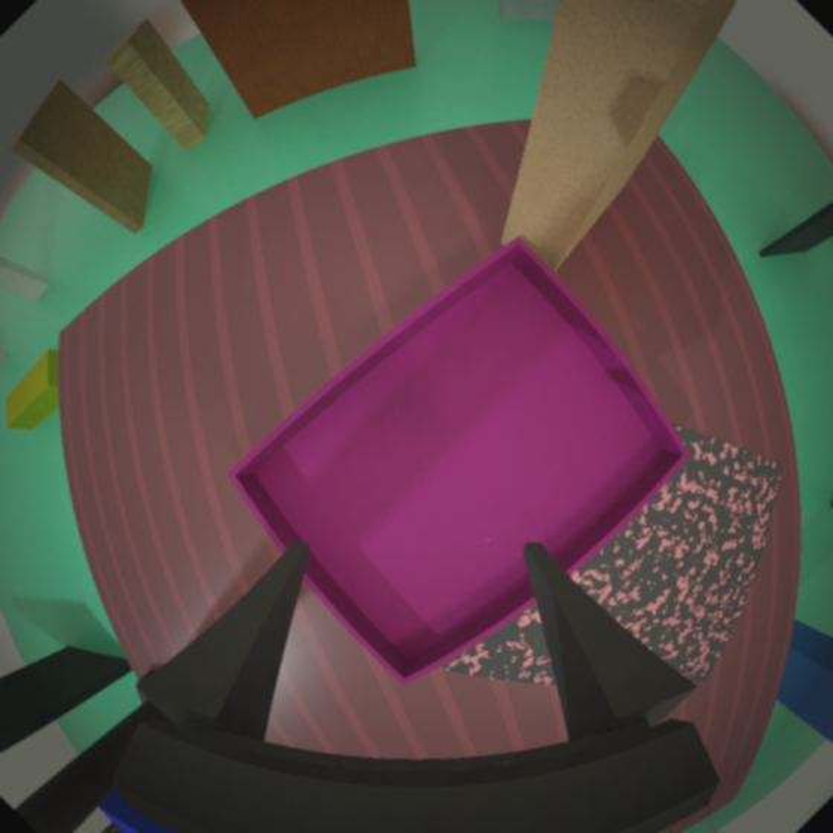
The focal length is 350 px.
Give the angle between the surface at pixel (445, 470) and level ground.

About 0°

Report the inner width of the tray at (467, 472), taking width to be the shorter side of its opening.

About 18 centimeters

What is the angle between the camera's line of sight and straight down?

About 6°

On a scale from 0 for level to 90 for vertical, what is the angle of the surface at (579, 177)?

About 90°

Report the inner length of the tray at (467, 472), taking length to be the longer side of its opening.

About 24 centimeters

